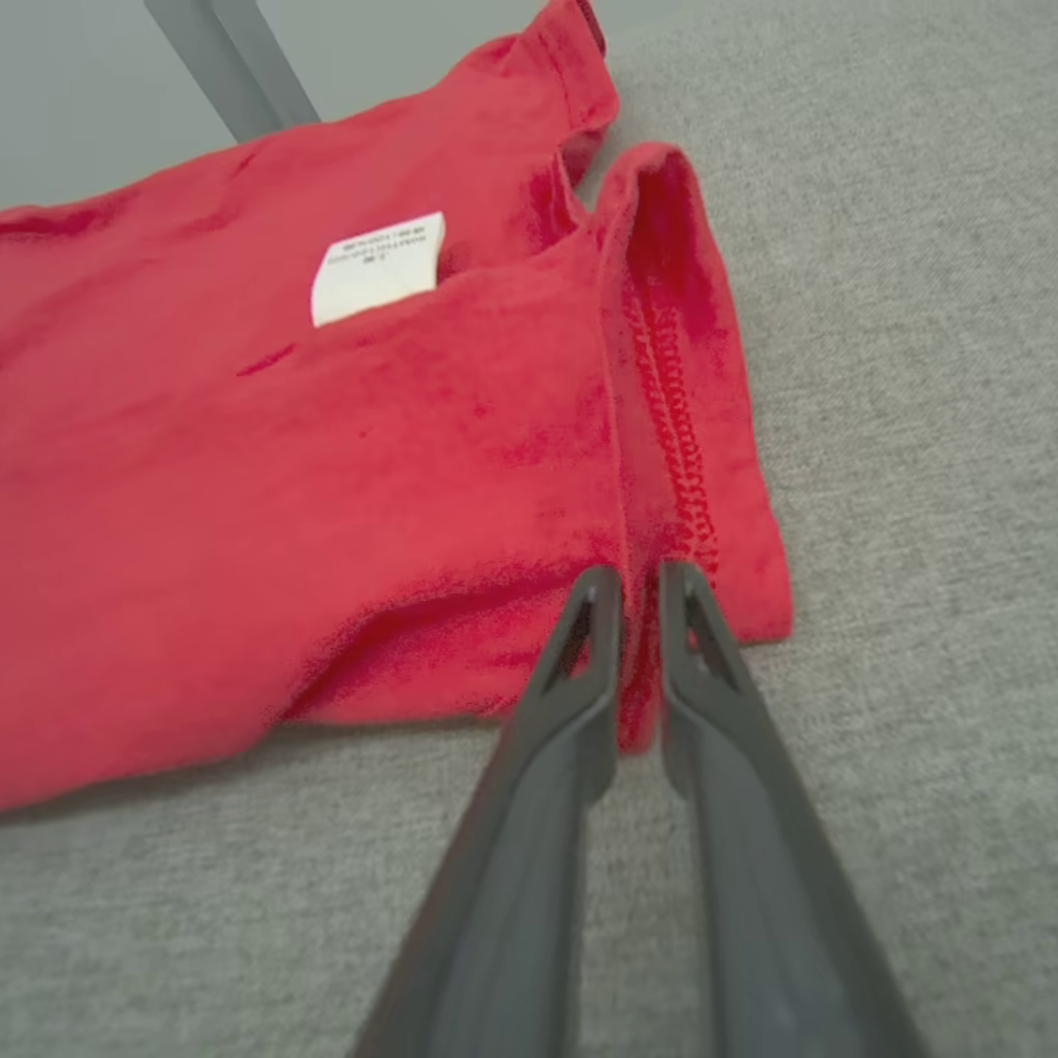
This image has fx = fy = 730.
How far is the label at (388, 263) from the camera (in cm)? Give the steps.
True size ~ 2.8 cm
Edges: (312, 289), (439, 247)
Apparent size = sqrt((439 - 312)**2 + (289 - 247)**2) = 134 px
Distance = focal length * true size / apparent size = 730 * 2.8 / 134 = 15.3 cm
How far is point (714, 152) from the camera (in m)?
0.20
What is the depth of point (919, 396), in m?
0.13
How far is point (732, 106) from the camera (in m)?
0.21
